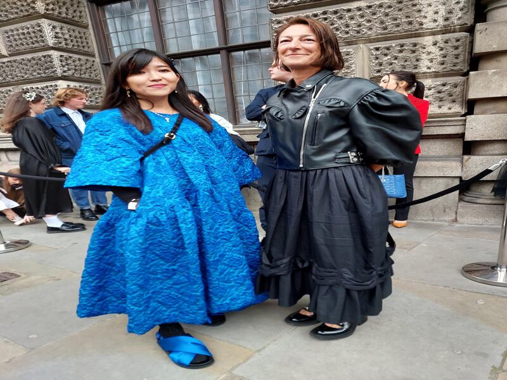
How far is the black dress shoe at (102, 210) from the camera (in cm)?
537.1
